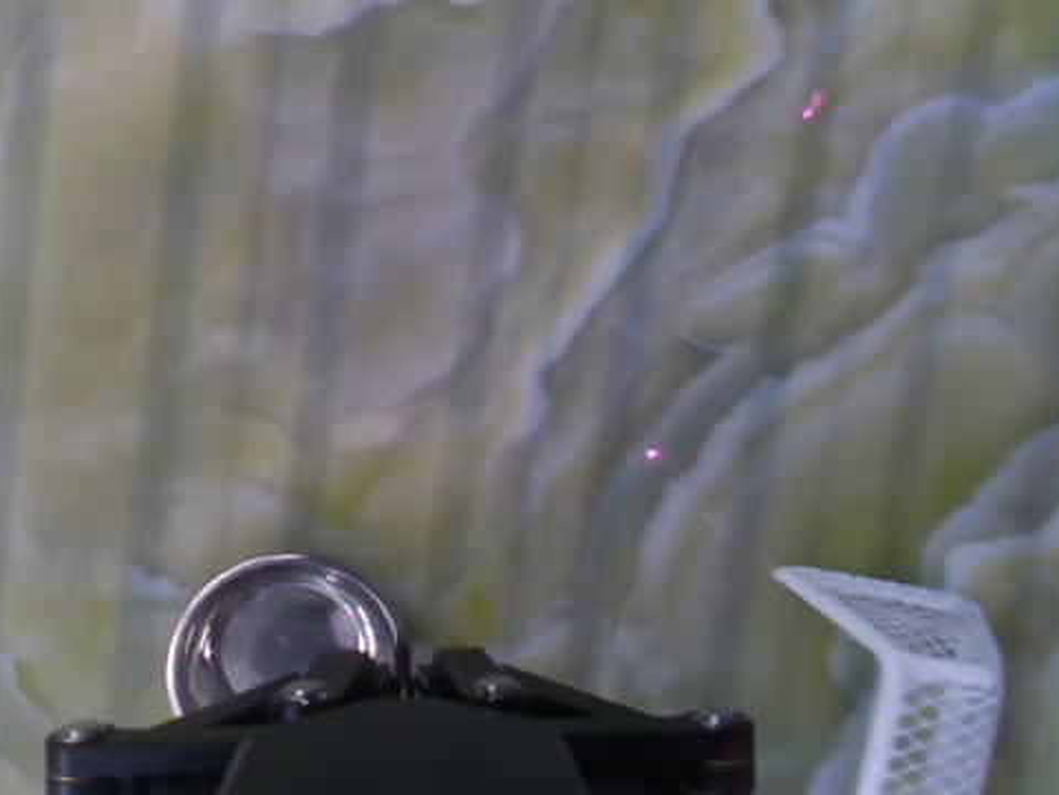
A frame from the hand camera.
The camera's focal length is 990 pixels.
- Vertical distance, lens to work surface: 262mm
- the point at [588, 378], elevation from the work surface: 0mm
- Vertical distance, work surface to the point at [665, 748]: 150mm
